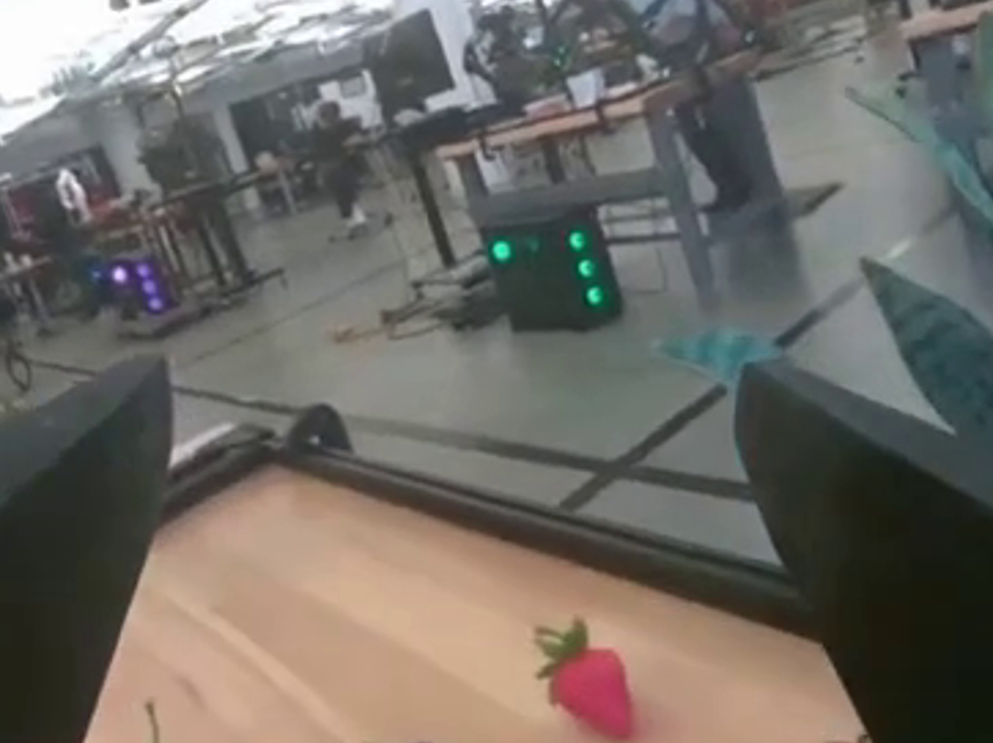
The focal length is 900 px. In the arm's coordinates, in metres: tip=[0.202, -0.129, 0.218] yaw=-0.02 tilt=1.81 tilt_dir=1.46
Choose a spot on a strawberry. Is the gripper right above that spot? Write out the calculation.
Strawberry: pixel (585, 678)
Spot straight below the gripper: below the picture
Gap right in the picture ~ 0.008 m
Gap up in the picture ~ 0.247 m
Picture right, in the arm's axes = (cos(yaw), sin(yaw)) = (cos(-0.02), sin(-0.02)) = (1.000, -0.020)
Picture up, in the arm's axes = (-sin(yaw), cos(yaw)) = (0.020, 1.000)
Move = gap right * picture right + gap up * picture up = 0.008 * (1.000, -0.020) + 0.247 * (0.020, 1.000) = (0.013, 0.247) m
New position = tip + move = (0.202, -0.129) + (0.013, 0.247) = (0.215, 0.118) m
Length of the move = sqrt(0.013**2 + 0.247**2) = 0.247 m
Lined up (within 0.02 m)? 0.247 >= 0.02, so no
